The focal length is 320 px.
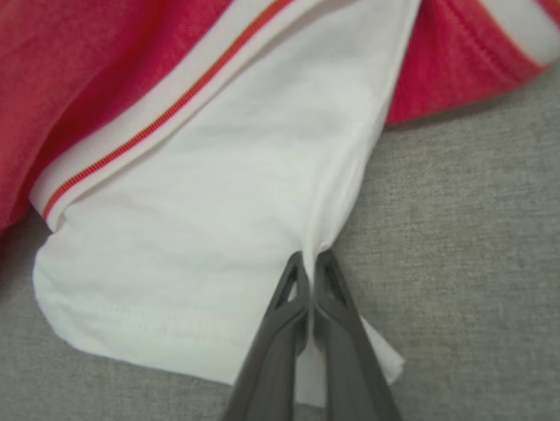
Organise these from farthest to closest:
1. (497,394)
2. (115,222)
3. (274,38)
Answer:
(115,222) → (274,38) → (497,394)

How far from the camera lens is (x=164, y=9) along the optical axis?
104 millimetres

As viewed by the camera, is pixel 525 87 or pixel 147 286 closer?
pixel 525 87

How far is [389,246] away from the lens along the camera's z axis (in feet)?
0.28

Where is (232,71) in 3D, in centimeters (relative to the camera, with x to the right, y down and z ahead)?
(-1.4, -4.2, 10.0)

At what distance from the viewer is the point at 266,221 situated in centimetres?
10.0

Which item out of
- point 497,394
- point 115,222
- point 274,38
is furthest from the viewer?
point 115,222

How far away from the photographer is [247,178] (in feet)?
0.34

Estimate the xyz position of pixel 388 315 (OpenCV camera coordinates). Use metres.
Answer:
(0.029, 0.028, 0.081)

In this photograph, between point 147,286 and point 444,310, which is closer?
point 444,310

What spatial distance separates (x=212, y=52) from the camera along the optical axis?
0.10m

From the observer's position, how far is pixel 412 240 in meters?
0.08

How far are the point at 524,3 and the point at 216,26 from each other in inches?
3.20

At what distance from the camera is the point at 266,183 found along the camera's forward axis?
0.10 m

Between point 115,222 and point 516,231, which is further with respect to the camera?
point 115,222

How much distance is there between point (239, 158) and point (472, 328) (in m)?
0.08

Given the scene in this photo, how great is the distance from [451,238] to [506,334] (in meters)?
0.03

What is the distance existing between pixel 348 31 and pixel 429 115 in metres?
0.03

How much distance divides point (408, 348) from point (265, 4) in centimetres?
10.3

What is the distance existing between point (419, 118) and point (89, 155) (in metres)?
0.11

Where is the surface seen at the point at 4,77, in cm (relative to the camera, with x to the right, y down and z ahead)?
(-7.9, -3.8, 9.6)

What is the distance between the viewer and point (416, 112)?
0.09m

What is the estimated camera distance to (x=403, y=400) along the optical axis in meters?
0.08
